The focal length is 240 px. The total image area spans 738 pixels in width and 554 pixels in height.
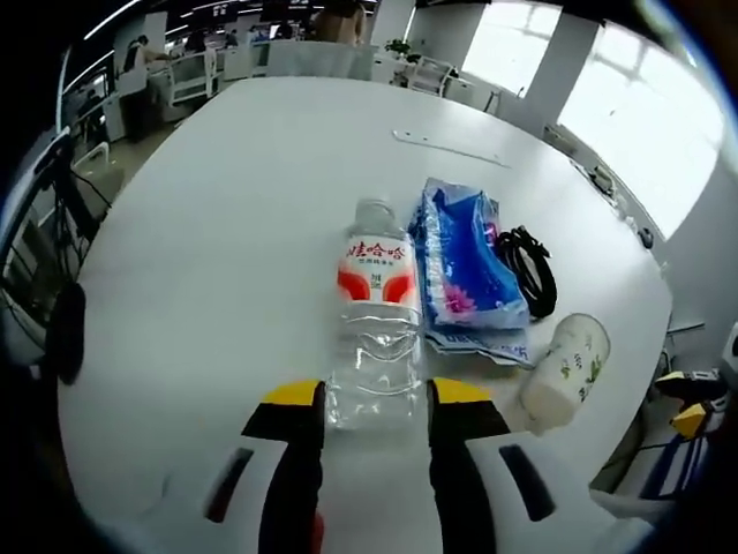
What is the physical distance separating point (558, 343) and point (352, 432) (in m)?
0.170

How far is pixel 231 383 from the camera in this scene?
126 millimetres

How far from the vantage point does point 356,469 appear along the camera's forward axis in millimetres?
114

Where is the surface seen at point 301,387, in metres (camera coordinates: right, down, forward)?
(-0.032, 0.049, 0.095)

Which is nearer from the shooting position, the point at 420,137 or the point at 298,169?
the point at 298,169

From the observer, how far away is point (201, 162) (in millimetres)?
246

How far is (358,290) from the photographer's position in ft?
0.404

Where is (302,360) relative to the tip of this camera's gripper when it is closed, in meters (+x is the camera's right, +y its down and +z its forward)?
(-0.045, 0.005, 0.024)

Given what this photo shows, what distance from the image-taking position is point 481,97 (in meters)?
2.637

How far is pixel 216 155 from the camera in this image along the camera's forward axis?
0.261 m

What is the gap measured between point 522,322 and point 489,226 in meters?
0.119

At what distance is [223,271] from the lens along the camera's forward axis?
0.557ft

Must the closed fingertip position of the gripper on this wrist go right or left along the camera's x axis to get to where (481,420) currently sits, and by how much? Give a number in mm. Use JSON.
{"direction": "right", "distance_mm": 41}

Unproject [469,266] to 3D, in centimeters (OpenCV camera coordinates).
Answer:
(7.6, -0.8, 18.6)

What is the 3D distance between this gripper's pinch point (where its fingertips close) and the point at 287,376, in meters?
0.058

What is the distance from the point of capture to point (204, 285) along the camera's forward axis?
158 millimetres

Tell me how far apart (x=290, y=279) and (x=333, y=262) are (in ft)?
0.129

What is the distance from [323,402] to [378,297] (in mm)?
58

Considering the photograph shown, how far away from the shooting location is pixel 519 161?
20.52 inches

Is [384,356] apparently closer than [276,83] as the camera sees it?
Yes

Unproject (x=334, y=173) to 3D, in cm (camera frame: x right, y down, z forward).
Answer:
(-4.9, -12.3, 27.4)

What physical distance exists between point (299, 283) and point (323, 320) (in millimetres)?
36

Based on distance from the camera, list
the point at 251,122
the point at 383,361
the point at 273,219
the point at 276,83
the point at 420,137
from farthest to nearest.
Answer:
1. the point at 276,83
2. the point at 420,137
3. the point at 251,122
4. the point at 273,219
5. the point at 383,361

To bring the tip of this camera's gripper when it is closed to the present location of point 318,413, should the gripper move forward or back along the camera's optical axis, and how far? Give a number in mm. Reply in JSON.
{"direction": "back", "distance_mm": 42}

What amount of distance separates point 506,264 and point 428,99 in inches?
30.95

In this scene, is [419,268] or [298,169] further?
[298,169]

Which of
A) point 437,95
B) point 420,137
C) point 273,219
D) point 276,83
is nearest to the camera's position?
point 273,219
